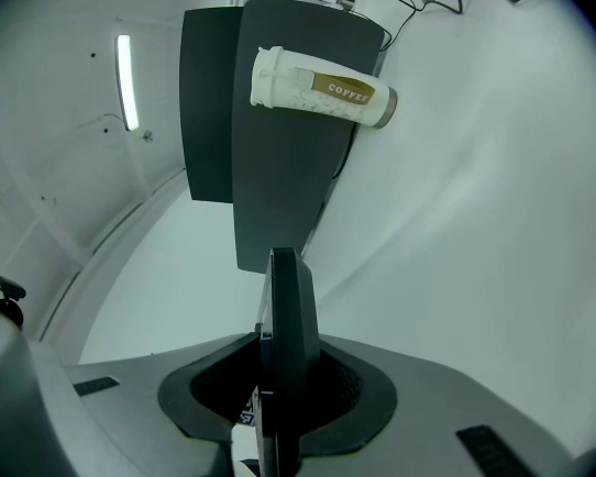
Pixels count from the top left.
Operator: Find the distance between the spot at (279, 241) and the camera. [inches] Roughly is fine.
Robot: 22 in
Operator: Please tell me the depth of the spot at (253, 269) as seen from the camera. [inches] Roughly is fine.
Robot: 27 in
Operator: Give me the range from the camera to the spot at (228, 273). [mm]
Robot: 1411 mm
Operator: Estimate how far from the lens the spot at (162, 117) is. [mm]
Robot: 2159 mm
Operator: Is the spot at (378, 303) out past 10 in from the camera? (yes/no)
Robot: no
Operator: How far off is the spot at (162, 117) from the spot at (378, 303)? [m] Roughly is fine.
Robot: 4.06 m
